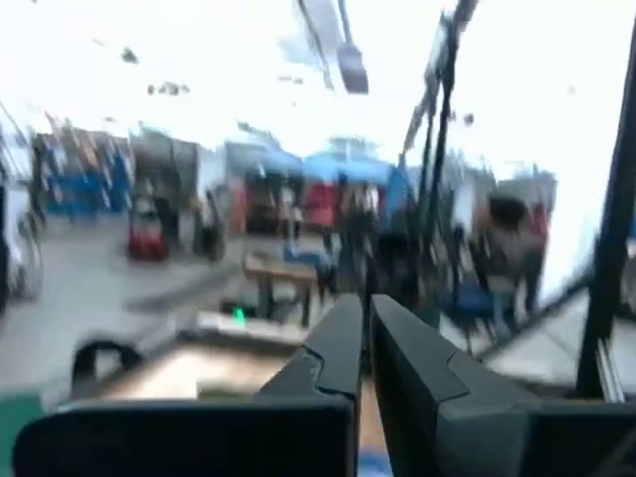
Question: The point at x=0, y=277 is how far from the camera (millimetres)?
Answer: 3143mm

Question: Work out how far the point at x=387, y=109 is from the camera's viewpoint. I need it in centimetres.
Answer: 471.7cm

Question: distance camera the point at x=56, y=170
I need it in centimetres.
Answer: 503.0cm

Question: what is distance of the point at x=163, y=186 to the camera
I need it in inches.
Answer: 212.5in

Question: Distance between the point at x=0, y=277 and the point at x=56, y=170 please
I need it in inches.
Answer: 89.9in

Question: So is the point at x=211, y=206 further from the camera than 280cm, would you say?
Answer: Yes

